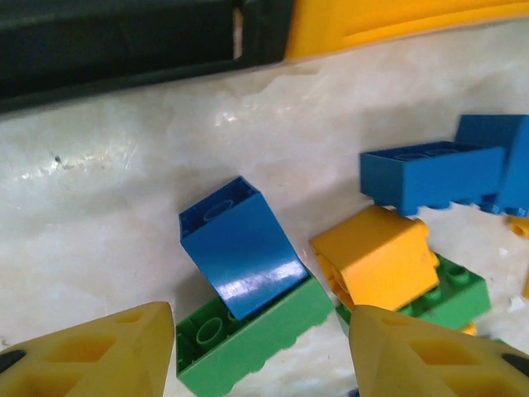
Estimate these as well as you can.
How far should the jaws open to grab the blue lego near x=232, y=235?
(1) 1.4cm (2) 6.7cm (3) 14.7cm (4) 3.1cm
Answer: 4
Estimate the actual length of the blue lego near x=232, y=235.
(1) 7.3cm (2) 4.9cm (3) 10.9cm (4) 16.4cm
Answer: 2
What is the distance between the green brick near x=219, y=347 and the blue brick near x=506, y=131, measured point to point?
(1) 14.6cm (2) 7.4cm (3) 3.8cm
Answer: 1
whats closer to the camera the blue brick near x=506, y=131 or the blue lego near x=232, y=235
(1) the blue lego (2) the blue brick
Answer: 1
